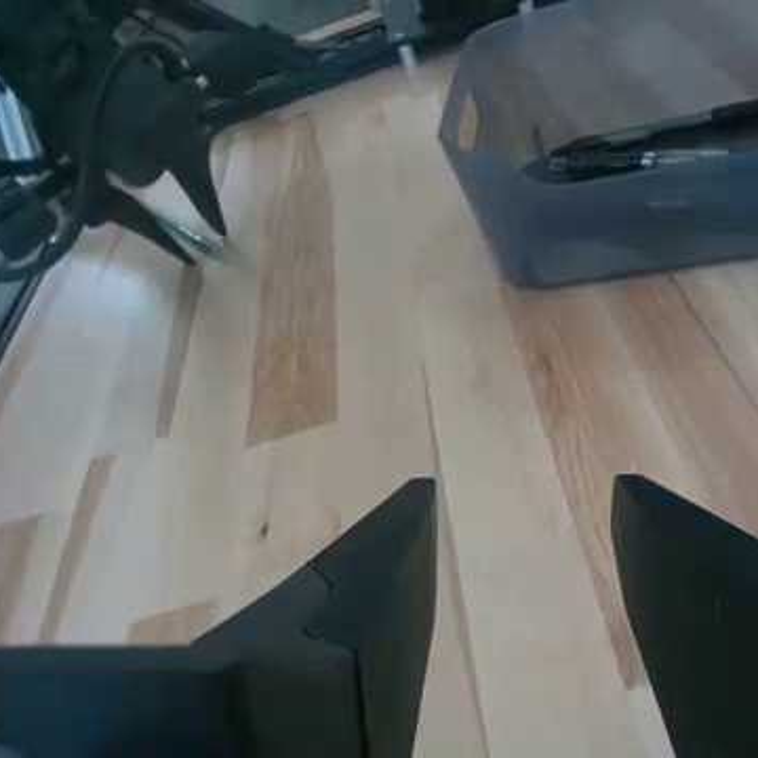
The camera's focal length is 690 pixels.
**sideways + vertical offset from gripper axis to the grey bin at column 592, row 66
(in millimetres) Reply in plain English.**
It's 66mm to the right and 89mm up in the gripper's frame.

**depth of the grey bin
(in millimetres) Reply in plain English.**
Roughly 398mm.

